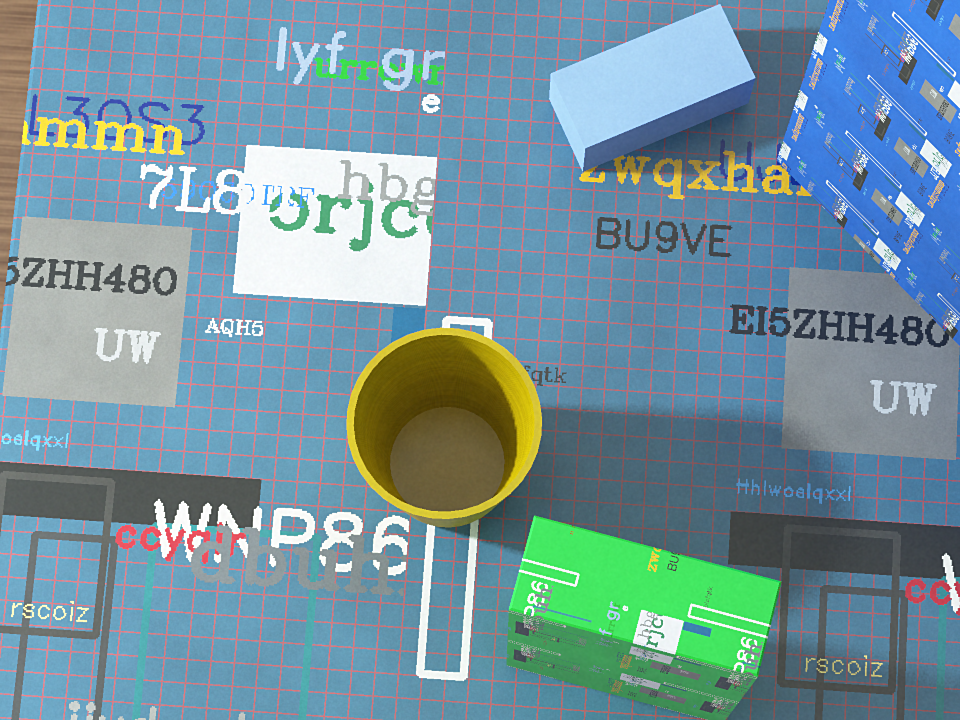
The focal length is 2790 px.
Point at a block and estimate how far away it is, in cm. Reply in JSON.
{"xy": [651, 87], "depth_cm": 122.5}
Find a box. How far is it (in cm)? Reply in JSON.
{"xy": [638, 620], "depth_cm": 103.9}
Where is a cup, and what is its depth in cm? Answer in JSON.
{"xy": [444, 425], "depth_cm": 122.1}
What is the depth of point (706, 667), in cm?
104.7
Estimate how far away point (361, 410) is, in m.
1.15
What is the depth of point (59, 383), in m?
1.23
